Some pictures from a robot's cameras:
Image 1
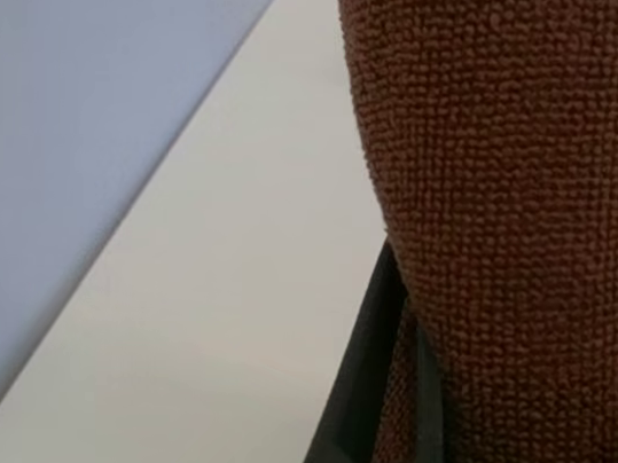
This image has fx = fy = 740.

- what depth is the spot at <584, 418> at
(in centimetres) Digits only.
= 8.3
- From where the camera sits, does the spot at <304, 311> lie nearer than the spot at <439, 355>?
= no
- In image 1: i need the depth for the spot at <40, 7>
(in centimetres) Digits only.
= 36.5
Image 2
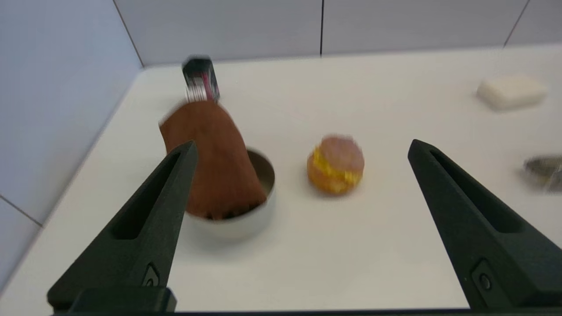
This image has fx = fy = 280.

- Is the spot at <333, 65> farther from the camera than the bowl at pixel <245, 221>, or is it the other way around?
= spot at <333, 65>
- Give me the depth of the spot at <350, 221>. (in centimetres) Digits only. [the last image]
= 34.0
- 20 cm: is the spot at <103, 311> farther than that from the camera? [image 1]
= yes
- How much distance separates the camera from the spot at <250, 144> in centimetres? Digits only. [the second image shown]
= 44.8
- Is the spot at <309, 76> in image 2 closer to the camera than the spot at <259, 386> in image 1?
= no
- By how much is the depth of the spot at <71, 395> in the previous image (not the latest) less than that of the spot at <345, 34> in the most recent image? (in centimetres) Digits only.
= 22.4
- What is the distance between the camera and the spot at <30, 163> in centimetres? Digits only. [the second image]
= 35.6
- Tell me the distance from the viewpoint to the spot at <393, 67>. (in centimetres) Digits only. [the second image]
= 56.6
